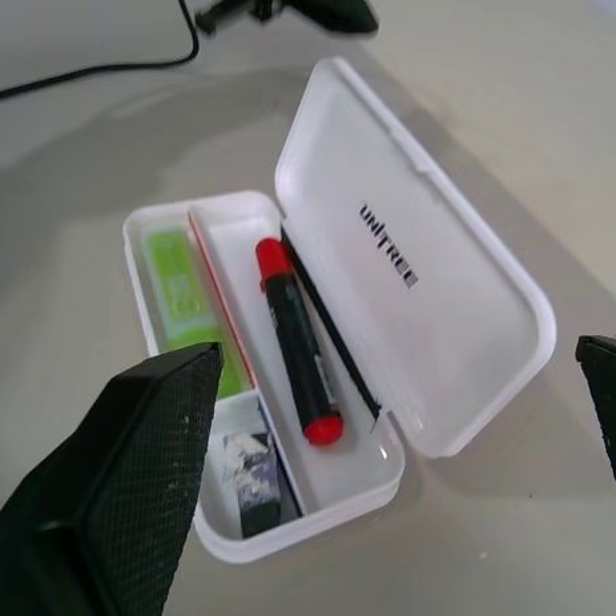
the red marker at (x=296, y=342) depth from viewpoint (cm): 24.7
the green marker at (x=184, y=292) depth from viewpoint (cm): 26.2
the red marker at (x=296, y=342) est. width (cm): 1.7
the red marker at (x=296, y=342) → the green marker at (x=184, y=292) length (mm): 64
